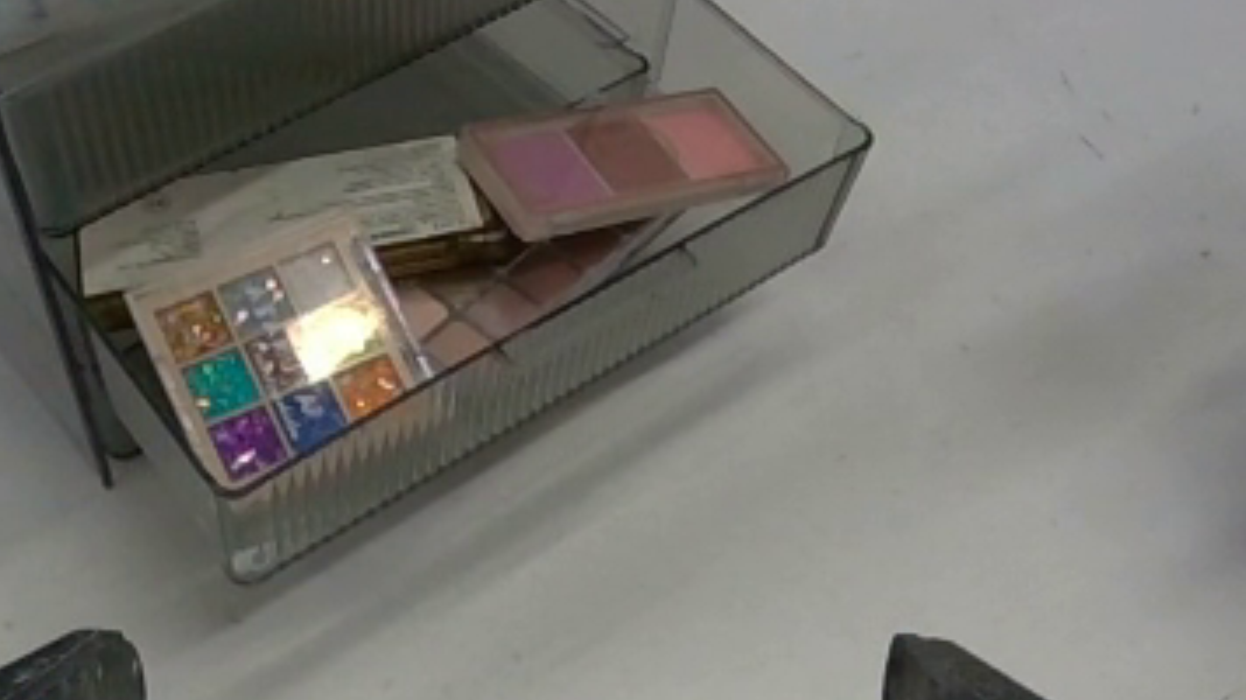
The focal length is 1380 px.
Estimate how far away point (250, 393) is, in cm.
39.2
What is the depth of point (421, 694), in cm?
42.7
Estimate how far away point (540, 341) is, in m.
0.39
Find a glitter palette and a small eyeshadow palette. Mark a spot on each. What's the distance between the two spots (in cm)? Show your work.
Glitter palette: pixel (281, 344), depth ≈ 39.7 cm
Small eyeshadow palette: pixel (617, 166), depth ≈ 44.1 cm
Gap in the image plane ≈ 11.7 cm
Depth gap = 44.1 − 39.7 = 4.4 cm
Distance = √(gap in the image plane² + depth gap²) = √(11.7² + 4.4²) = 12.5 cm
